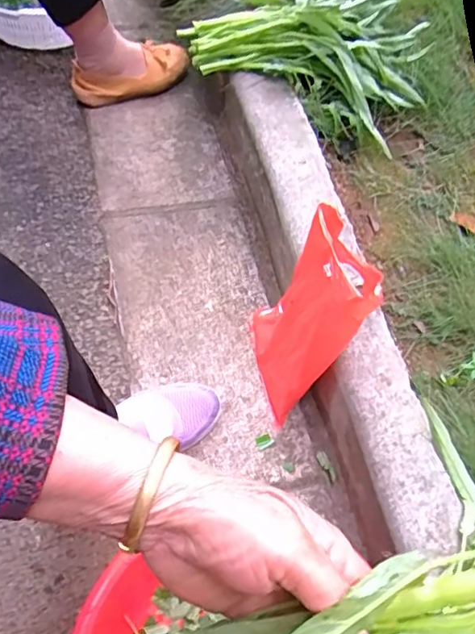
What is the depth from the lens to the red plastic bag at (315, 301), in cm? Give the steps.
Edges: (374, 265), (277, 426)
True size across the view ≈ 24.8 cm
Size in the image = √((374 - 277)² + (426 - 265)²) = 188 px
Focal length ≈ 560 px
Depth = focal length × true size / size in the image = 560 × 24.8 / 188 = 73.9 cm
